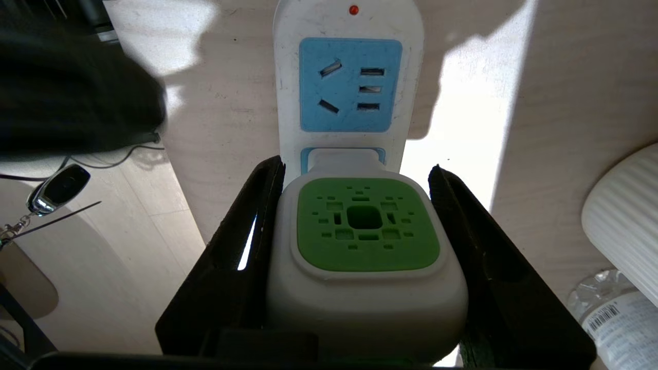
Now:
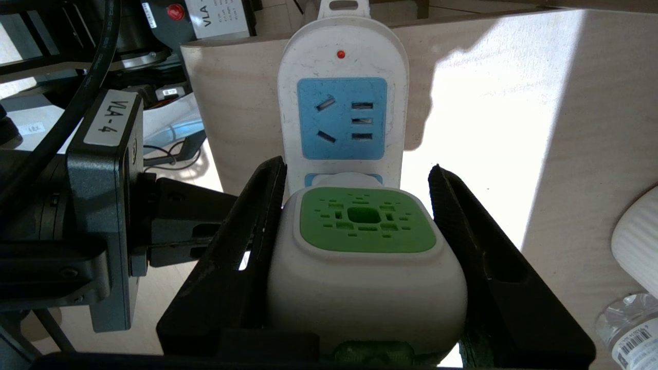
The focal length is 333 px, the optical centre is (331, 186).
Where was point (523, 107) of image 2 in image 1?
[481, 68]
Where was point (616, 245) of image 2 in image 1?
[585, 219]
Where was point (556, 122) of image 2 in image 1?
[519, 84]
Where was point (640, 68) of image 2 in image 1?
[609, 22]
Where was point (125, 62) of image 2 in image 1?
[100, 35]
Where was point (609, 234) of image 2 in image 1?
[579, 207]
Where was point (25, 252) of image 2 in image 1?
out of view
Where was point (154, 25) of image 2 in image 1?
out of view
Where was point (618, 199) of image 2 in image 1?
[588, 170]
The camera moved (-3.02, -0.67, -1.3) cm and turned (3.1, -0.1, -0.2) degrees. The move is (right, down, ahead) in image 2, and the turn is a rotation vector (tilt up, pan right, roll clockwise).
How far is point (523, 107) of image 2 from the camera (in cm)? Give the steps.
In image 1: (481, 68)
Lens distortion: small
With the camera's turn undone = (481, 68) rotated by (-3.1, 0.1, 0.2) degrees = (479, 88)
Shift in x = 479 - 523 = -44 px
Pixels from centre = 479 - 331 = 148 px
Depth = (focal length * move right - pixels from centre * move ahead) / shift = (333 * (-3.02) - 148 * (-1.3)) / (-44) = (-1005.66 - (-192.4)) / (-44) = -813.26 / (-44) = 18.5 cm
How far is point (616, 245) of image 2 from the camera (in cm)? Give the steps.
In image 1: (585, 219)
Lens distortion: small
With the camera's turn undone = (585, 219) rotated by (-3.1, 0.1, 0.2) degrees = (588, 238)
Shift in x = 588 - 616 = -28 px
Pixels from centre = 588 - 331 = 257 px
Depth = (focal length * move right - pixels from centre * move ahead) / shift = (333 * (-3.02) - 257 * (-1.3)) / (-28) = (-1005.66 - (-334.1)) / (-28) = -671.56 / (-28) = 24.0 cm
